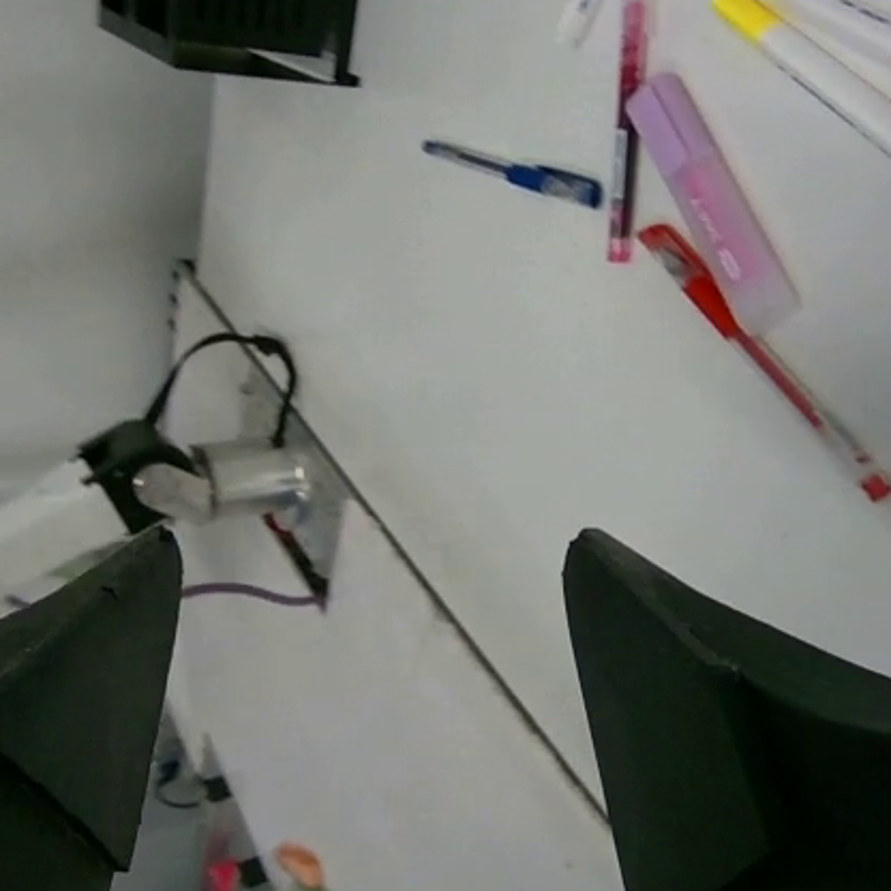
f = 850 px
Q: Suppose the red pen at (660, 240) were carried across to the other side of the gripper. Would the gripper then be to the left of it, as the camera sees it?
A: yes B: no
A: B
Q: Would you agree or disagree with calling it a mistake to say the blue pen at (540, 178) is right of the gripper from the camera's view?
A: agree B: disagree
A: B
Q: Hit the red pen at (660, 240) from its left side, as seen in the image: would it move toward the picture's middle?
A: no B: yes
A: A
